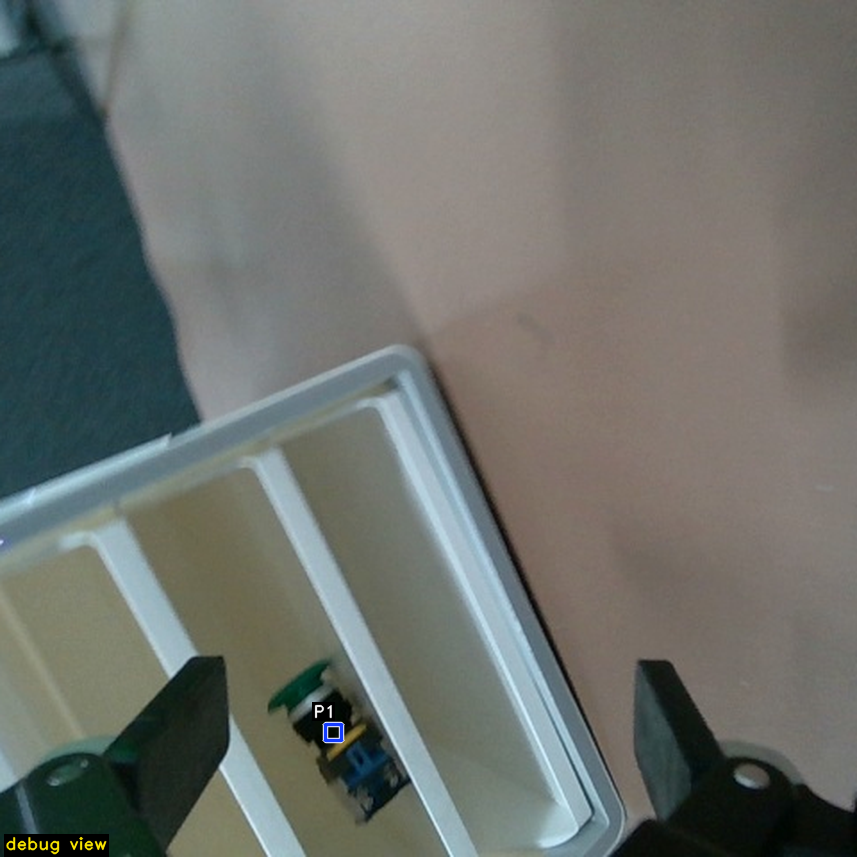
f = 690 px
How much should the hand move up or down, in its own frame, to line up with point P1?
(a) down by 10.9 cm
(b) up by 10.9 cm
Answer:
(a) down by 10.9 cm
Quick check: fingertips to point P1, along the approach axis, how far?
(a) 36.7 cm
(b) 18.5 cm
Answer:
(b) 18.5 cm
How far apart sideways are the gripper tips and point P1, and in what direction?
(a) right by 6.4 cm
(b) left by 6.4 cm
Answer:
(b) left by 6.4 cm
